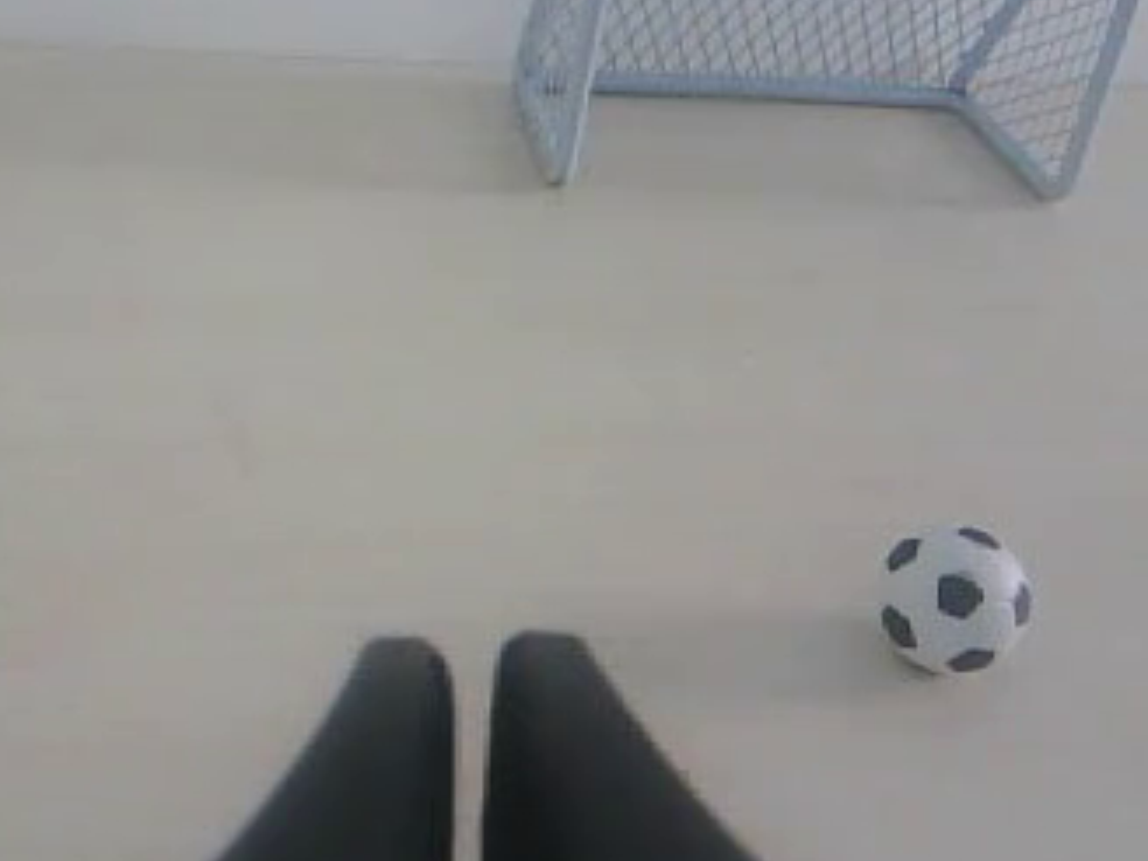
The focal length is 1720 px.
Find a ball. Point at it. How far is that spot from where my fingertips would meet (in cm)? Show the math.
Where the fingertips would meet: at (500, 843), depth ≈ 12.0 cm
Ball: at (953, 586), depth ≈ 39.7 cm
Ahead = object depth - fingertip depth = 39.7 - 12.0 = 27.7 cm
Right of the fingertips ≈ 10.8 cm
Down from the fingertips ≈ 1.5 cm
Distance = √(ahead² + right² + down²) = √(27.7² + 10.8² + 1.5²) = 29.8 cm
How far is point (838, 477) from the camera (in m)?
0.483
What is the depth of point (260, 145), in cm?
61.9
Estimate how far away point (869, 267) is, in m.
0.592
